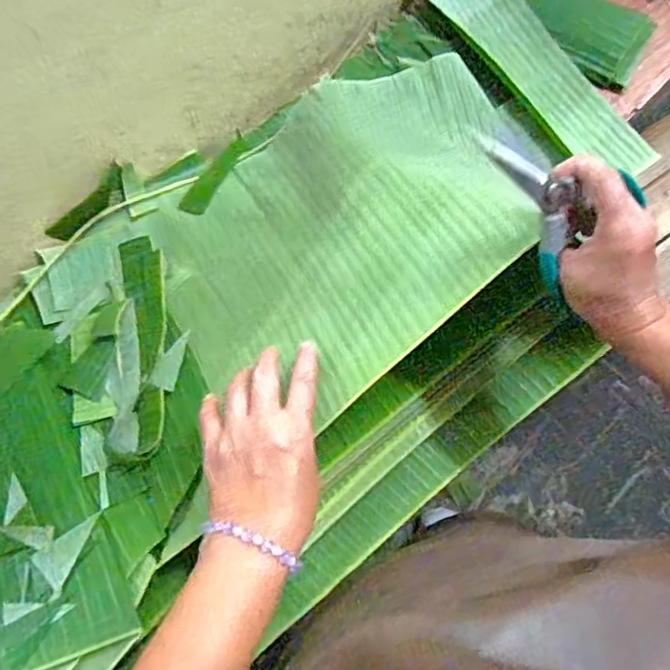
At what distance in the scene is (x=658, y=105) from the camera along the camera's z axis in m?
1.536

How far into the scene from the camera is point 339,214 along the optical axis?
1.762 feet

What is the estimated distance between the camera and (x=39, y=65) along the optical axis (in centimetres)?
46.4

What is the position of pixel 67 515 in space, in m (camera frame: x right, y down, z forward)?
(-0.213, 0.144, 0.500)

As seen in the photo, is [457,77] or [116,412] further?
[457,77]

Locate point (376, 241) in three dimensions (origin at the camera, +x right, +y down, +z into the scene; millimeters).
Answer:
(36, -80, 501)

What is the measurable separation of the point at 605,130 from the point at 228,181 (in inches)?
16.68

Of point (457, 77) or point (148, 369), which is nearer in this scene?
point (148, 369)

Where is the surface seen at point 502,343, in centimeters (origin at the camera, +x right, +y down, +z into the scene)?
(17.0, 0.8, 59.3)

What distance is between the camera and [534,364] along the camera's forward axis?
59.8cm

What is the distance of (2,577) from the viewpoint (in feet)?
1.605

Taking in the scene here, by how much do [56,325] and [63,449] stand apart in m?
0.127

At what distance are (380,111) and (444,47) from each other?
0.424ft

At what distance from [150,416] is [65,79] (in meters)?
0.284

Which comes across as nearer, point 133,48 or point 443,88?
point 133,48

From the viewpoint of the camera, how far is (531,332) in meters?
0.589

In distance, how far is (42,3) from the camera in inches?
16.88

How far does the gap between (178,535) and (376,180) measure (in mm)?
340

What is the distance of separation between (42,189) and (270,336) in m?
0.252

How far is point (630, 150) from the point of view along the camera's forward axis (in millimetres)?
634

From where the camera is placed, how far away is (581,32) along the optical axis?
705mm

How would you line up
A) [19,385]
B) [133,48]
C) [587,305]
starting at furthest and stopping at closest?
1. [19,385]
2. [133,48]
3. [587,305]

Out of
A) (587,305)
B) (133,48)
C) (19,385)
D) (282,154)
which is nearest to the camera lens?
(587,305)
